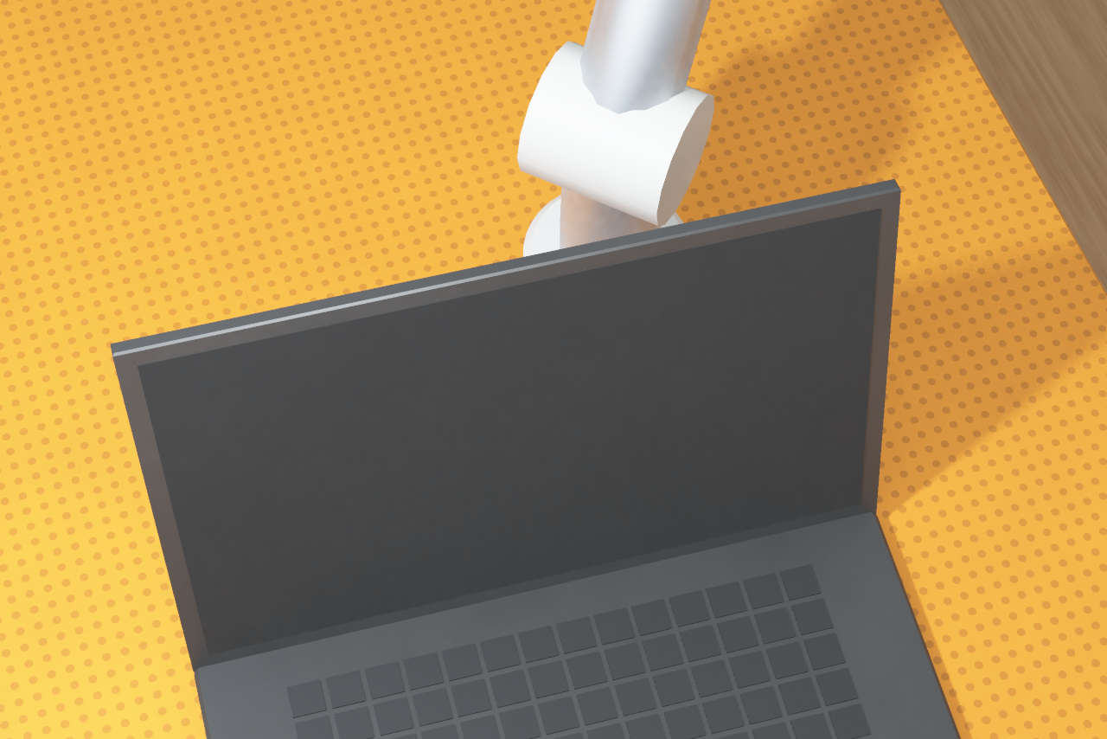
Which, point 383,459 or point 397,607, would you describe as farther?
point 397,607

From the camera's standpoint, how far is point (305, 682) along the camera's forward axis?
3.625 ft

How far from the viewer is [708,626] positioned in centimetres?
112.2

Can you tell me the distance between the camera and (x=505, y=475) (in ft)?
3.507

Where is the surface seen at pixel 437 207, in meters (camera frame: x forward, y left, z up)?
(1.262, 0.064, 0.089)

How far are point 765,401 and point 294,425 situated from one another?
0.223 m

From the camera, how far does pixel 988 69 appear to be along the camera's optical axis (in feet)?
7.474

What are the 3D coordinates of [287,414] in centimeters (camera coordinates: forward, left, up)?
(100.6, 11.6, -1.9)

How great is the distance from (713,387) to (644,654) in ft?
0.467

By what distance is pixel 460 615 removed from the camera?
1.124m

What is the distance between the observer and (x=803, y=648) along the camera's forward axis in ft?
3.669

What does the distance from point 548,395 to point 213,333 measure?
161mm

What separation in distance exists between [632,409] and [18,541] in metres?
0.325

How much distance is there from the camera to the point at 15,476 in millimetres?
1173

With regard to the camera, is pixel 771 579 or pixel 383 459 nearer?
pixel 383 459

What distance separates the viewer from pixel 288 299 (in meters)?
1.230

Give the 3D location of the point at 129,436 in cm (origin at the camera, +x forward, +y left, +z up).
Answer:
(118.6, 21.8, -3.4)

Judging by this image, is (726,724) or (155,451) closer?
(155,451)

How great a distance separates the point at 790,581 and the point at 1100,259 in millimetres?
1122

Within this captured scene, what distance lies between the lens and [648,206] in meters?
1.098

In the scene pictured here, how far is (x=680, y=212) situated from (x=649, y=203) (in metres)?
0.169
